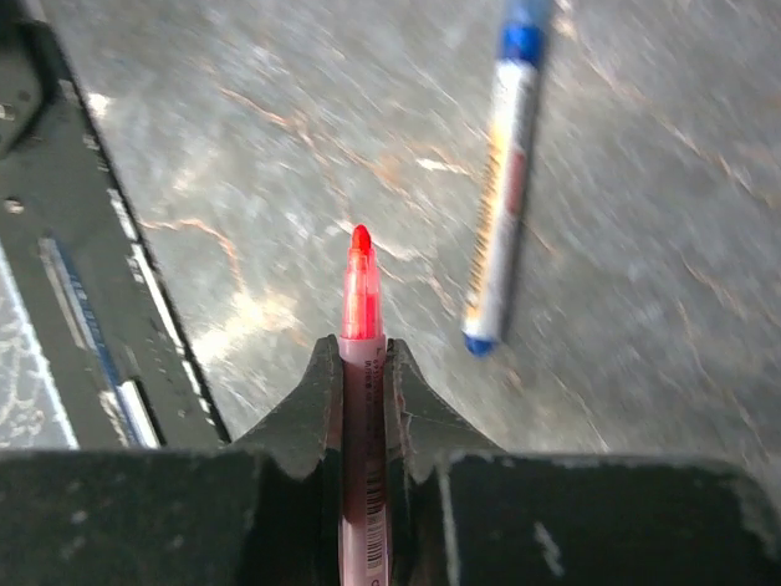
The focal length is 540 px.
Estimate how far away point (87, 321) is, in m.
0.301
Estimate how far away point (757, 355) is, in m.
0.147
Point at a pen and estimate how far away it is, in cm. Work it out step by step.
Location: (521, 50)
Edges: (486, 168), (525, 174)
Size in pixels = √((525 - 486)² + (174 - 168)²) = 39 px
Actual size ≈ 1.2 cm
Distance = focal length · actual size / size in pixels = 540 · 1.2 / 39 = 16.6 cm
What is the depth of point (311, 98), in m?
0.211
